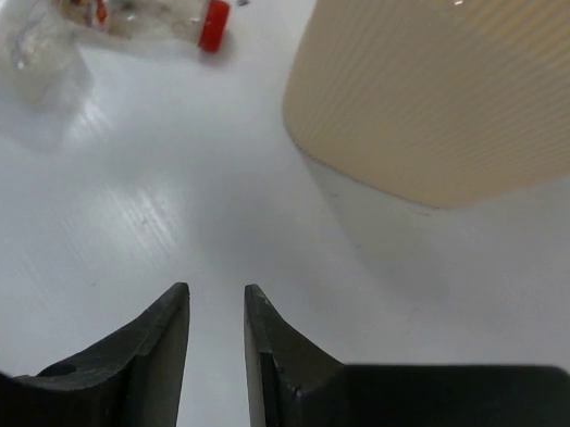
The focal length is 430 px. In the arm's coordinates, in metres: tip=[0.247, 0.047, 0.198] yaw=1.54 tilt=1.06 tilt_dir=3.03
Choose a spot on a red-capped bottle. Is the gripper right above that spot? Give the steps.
Red-capped bottle: at (158, 9)
Where the gripper would land: (192, 308)
Gap right in the image ≈ -0.036 m
Gap up in the image ≈ 0.248 m
Image right, in the arm's axes = (cos(yaw), sin(yaw)) = (cos(1.54), sin(1.54)) = (0.031, 1.000)
Image up, in the arm's axes = (-sin(yaw), cos(yaw)) = (-1.000, 0.031)
Move = gap right × image right + gap up × image up = -0.036 × (0.031, 1.000) + 0.248 × (-1.000, 0.031) = (-0.249, -0.028) m
New position = tip + move = (0.247, 0.047) + (-0.249, -0.028) = (-0.002, 0.019) m
Distance to move = √((-0.249)² + (-0.028)²) = 0.251 m
Lined up (within 0.02 m)? 0.251 ≥ 0.02, so no
